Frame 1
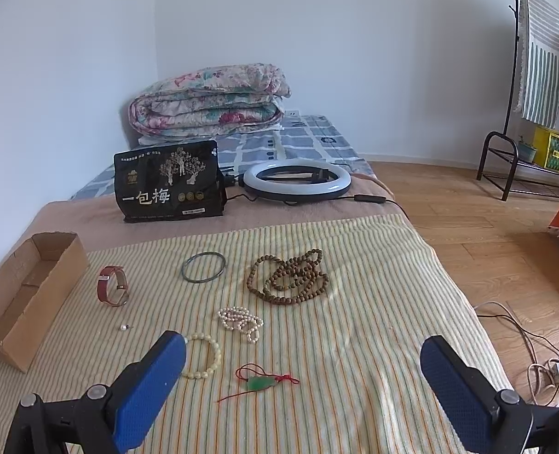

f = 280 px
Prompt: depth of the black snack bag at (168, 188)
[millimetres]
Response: 537 mm

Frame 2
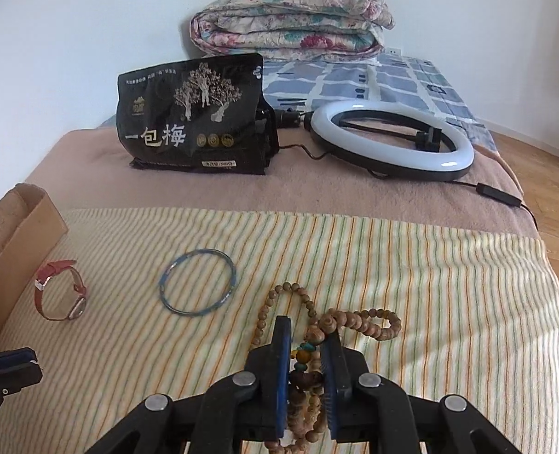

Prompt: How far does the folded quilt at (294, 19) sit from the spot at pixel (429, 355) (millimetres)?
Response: 1056 mm

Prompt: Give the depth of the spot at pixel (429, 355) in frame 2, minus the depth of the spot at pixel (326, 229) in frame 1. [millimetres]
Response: -322 mm

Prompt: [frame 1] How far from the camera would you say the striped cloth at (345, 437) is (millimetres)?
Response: 198 mm

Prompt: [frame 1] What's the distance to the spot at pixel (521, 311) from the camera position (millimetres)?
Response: 640 mm

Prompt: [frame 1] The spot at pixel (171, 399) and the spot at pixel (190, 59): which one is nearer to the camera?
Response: the spot at pixel (171, 399)

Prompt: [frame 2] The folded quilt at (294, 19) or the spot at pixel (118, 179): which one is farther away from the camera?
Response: the folded quilt at (294, 19)

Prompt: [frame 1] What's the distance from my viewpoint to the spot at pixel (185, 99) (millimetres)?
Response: 1141 mm

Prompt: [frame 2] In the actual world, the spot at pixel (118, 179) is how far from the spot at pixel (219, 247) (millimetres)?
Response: 248 mm

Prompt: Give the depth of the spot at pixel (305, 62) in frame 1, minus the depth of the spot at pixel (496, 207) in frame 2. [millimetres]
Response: 1196 mm

